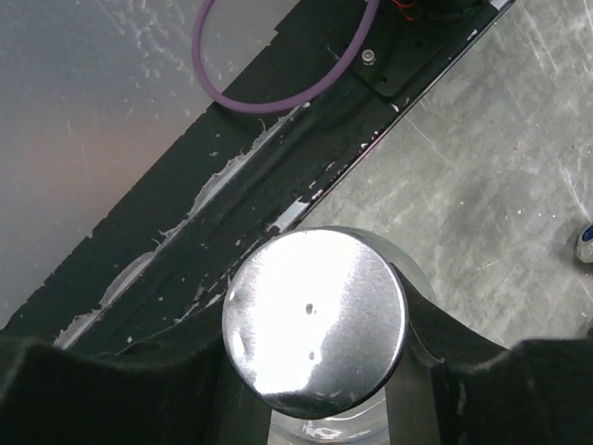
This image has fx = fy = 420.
How much deeper does pixel x=460, y=151 sit in the image than pixel x=367, y=260? Tell me briefly. Answer: Just about 9.3in.
Find the depth of pixel x=121, y=348. Tell me briefly. Answer: 14.2in, roughly.
Depth check: which is nearer the camera, pixel x=30, y=250 or pixel x=441, y=294? Answer in a sentence. Answer: The closer one is pixel x=441, y=294.
Estimate how far from the lens pixel x=226, y=254 is. Answer in a sentence. Answer: It's about 13.8in away.
Estimate how far from the lens pixel x=395, y=36 is. Tell me briefly. Answer: Looks like 12.9in.
How far apart are pixel x=121, y=348 and pixel x=30, y=250 in real space, point to point? Tell me briefly. Answer: Straight line: 4.5in.
What's the spatial distance between pixel x=367, y=260 and pixel x=441, y=294? Tell me briefly. Answer: About 10.0in.
So how far is pixel x=395, y=36 from pixel x=460, y=151? Tell me briefly. Answer: approx 4.1in
